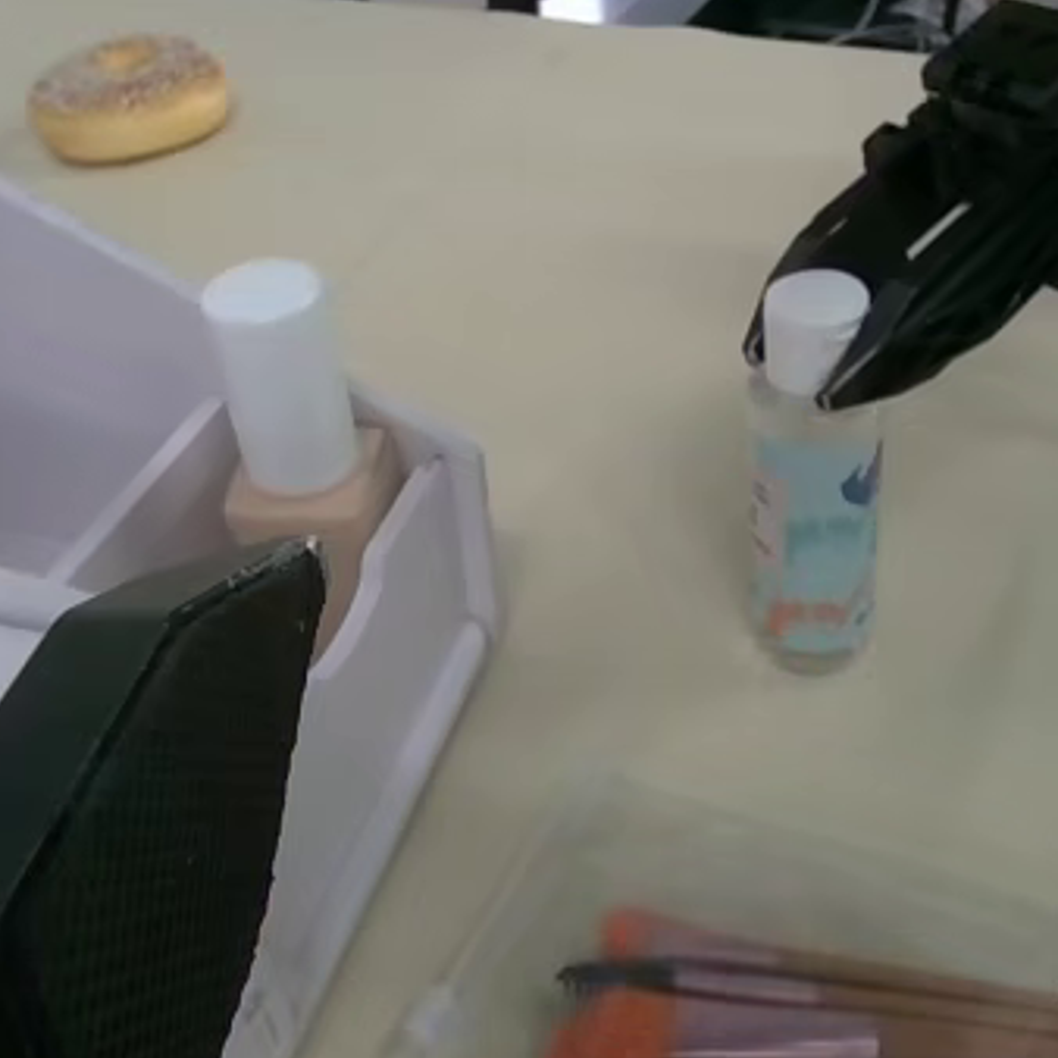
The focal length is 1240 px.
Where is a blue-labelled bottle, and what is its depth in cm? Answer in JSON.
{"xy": [818, 461], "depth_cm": 28.7}
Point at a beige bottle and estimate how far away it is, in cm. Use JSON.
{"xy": [317, 477], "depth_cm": 26.0}
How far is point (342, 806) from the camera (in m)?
0.26
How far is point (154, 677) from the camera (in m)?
0.07
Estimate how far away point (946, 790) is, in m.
0.29
